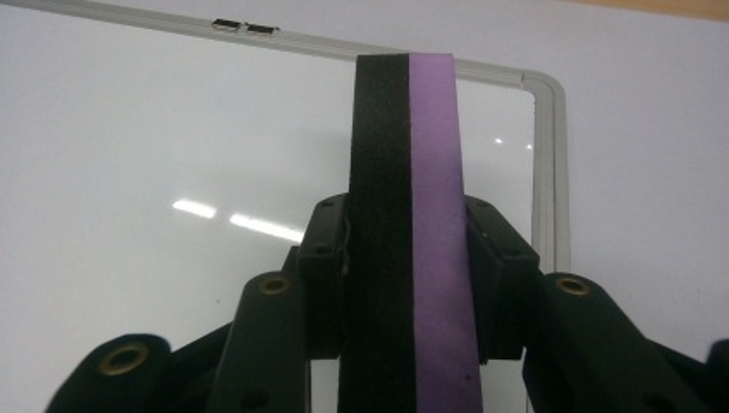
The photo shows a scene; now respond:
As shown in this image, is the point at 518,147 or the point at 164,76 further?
the point at 164,76

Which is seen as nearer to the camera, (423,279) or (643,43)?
(423,279)

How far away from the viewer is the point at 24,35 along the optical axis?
10.11 inches

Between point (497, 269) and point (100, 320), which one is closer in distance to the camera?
point (497, 269)

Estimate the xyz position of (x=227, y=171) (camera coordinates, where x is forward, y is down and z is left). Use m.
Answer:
(0.201, -0.019, 0.073)

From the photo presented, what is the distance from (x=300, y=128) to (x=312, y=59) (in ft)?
0.189

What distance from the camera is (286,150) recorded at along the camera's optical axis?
0.682 ft

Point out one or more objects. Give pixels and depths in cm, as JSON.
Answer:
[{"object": "black-and-purple eraser", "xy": [404, 214], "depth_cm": 9.0}]

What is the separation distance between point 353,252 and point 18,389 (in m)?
0.164

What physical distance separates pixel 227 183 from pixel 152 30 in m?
0.146

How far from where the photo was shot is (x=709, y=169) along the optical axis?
210 mm

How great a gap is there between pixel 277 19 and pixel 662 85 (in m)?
0.269

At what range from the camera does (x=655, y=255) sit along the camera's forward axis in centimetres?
18.5

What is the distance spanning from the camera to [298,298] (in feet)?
0.218

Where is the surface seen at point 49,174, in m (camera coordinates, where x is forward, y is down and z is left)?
(0.200, -0.017, 0.170)

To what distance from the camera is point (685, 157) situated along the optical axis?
21.4 centimetres

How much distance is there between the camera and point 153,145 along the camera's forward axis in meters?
0.209

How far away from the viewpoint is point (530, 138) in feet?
0.693
